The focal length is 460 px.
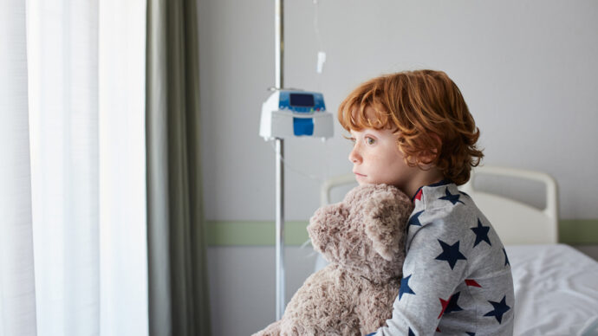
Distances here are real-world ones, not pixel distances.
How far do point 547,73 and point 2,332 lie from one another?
2.48 metres

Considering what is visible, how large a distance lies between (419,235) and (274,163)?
1.65m

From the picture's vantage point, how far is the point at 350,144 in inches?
91.9

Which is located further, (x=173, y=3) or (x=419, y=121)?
(x=173, y=3)

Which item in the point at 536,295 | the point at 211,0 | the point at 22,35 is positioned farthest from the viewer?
the point at 211,0

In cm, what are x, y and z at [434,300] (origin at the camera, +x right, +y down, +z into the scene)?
(20, 19, 67)

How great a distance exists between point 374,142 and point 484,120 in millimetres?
1766

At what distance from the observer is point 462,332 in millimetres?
750

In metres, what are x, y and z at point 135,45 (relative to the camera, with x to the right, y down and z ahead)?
(-0.54, -0.41, 1.54)

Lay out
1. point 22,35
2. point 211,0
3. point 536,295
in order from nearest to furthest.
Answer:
1. point 22,35
2. point 536,295
3. point 211,0

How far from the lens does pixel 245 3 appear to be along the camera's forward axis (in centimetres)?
229

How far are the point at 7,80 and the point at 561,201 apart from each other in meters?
2.48

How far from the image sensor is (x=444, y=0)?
232cm

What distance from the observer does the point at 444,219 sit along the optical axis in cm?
71

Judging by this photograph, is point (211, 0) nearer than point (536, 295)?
No

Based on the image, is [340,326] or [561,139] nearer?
[340,326]

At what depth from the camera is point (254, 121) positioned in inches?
91.4

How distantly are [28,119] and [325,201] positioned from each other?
148cm

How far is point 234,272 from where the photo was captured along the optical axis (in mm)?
2395

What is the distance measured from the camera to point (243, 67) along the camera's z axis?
7.56 ft

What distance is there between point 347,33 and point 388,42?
212 millimetres

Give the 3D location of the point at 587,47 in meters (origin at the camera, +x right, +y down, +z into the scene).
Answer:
(1.46, -0.61, 2.34)

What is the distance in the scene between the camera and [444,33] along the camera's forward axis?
7.65 ft
